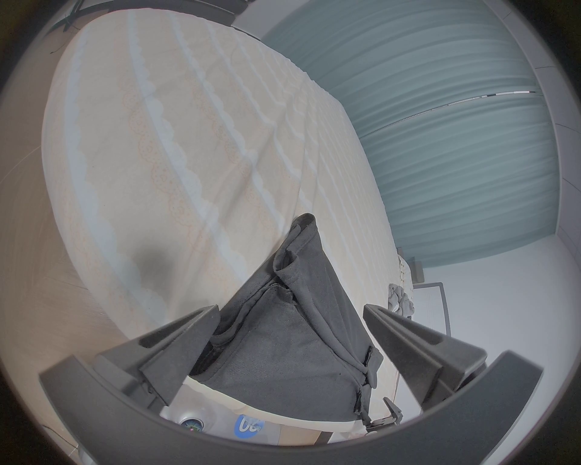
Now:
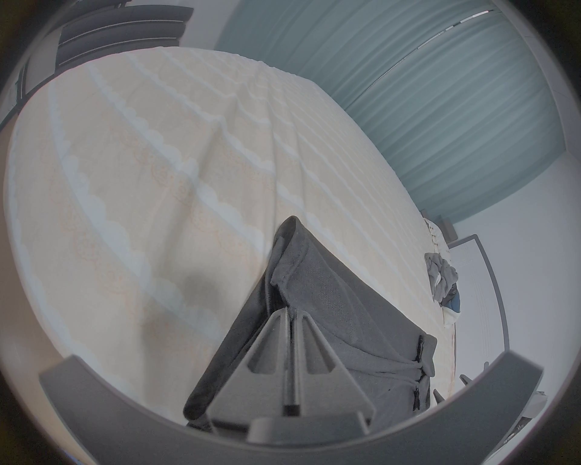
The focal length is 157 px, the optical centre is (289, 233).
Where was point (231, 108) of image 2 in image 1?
[280, 116]
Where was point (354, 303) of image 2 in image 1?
[328, 289]
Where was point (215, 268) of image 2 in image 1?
[253, 230]
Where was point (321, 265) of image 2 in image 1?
[315, 254]
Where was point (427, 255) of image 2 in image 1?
[391, 285]
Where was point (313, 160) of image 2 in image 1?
[325, 178]
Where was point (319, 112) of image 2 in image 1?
[338, 136]
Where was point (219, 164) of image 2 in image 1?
[267, 160]
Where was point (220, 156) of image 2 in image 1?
[269, 154]
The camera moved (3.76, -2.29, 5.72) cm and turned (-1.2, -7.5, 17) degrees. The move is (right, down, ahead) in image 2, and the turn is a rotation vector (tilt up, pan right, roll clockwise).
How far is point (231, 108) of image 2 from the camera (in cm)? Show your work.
In image 1: (280, 116)
Lens distortion: too large to triangulate
Depth by eye ≈ 17.7 cm
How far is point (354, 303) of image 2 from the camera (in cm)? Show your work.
In image 1: (328, 289)
Lens distortion: too large to triangulate
Depth by eye ≈ 16.1 cm
